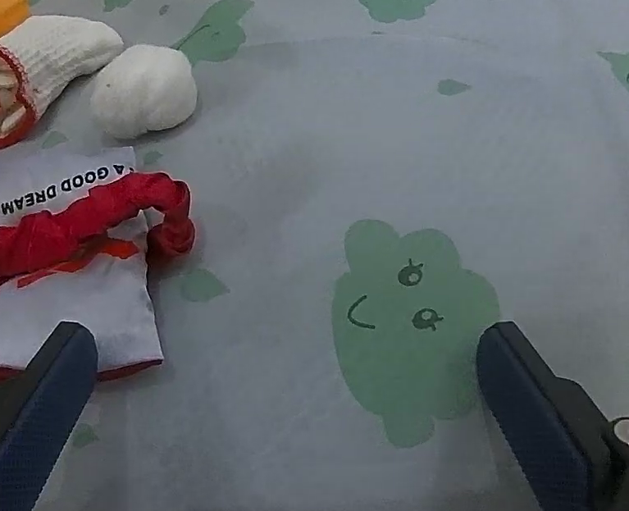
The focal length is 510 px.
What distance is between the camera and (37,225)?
5.08 inches

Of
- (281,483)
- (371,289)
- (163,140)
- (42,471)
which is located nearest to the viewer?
(42,471)

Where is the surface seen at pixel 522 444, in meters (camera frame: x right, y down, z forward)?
(0.041, 0.038, 0.089)

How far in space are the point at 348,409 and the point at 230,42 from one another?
0.568 ft

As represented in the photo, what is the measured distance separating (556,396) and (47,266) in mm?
127

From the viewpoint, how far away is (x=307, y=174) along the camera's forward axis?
16.2 centimetres

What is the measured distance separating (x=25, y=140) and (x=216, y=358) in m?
0.149

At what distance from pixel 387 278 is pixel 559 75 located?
11.2 centimetres

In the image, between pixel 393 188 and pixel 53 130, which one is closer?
pixel 393 188

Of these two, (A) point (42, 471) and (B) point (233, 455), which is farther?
(B) point (233, 455)

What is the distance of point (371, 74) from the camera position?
0.187 meters

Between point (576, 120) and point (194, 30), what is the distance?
0.181 m

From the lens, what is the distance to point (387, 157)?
161 mm

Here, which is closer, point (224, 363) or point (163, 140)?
point (224, 363)

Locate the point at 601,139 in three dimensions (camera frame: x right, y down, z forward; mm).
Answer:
(99, -36, 150)

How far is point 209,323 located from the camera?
0.137 m

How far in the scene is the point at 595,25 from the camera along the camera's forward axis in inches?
7.41

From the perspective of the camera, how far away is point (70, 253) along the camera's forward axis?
0.128 meters

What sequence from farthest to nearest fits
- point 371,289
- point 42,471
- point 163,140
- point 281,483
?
point 163,140
point 371,289
point 281,483
point 42,471

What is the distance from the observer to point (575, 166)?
0.146m

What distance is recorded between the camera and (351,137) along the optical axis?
168 mm

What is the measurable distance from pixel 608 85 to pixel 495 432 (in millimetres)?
139

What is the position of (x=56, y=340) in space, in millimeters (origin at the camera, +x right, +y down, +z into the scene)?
(-54, 19, 96)
